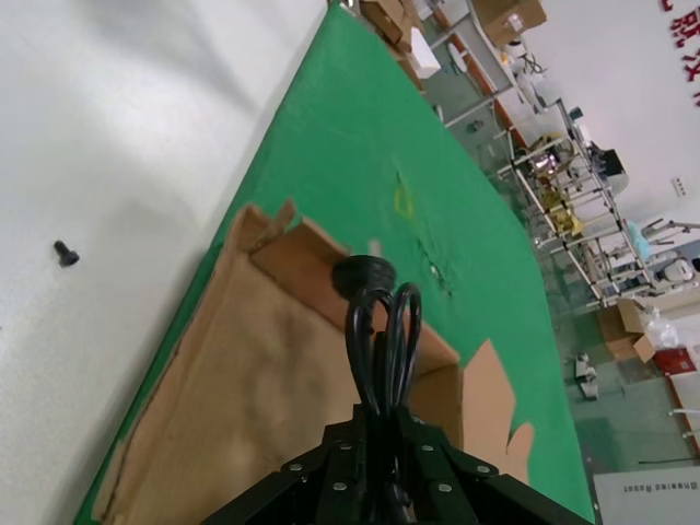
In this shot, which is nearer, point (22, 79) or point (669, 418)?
point (22, 79)

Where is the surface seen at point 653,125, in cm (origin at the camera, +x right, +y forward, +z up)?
(322.2, 453.2, 149.8)

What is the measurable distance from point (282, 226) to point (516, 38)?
2833 millimetres

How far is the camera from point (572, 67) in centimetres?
441.0

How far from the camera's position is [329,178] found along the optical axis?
15.30 inches

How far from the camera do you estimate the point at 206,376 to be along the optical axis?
0.224 m

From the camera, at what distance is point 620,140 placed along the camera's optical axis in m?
4.688

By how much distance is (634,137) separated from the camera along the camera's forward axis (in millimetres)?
4642

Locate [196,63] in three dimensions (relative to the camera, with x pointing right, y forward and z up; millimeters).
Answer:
(-118, 321, 152)

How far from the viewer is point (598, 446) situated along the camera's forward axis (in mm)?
3138

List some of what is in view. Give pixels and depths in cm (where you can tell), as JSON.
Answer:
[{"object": "looped cord", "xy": [380, 317]}, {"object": "bare box floor", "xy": [242, 383], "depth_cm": 24.0}]

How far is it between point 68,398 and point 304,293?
14.6cm

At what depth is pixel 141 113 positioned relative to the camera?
10.45 inches

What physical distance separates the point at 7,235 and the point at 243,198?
0.454 ft

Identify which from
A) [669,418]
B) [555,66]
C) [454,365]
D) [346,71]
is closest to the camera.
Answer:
[454,365]

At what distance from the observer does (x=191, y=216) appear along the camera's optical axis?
0.265 meters

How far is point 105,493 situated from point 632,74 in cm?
550.7

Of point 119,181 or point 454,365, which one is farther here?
point 454,365
